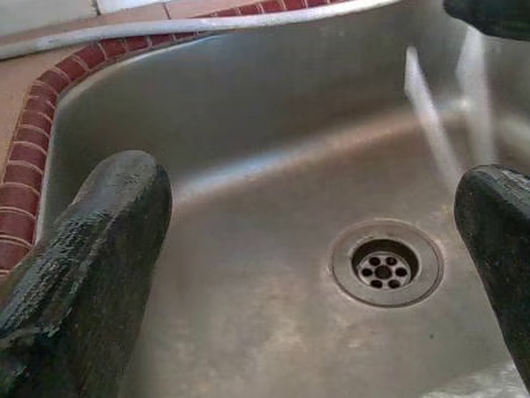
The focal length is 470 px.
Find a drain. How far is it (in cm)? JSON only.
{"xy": [387, 263], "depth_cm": 37.1}
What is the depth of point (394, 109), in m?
0.461
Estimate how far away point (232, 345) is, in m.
0.315
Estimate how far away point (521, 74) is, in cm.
42.5
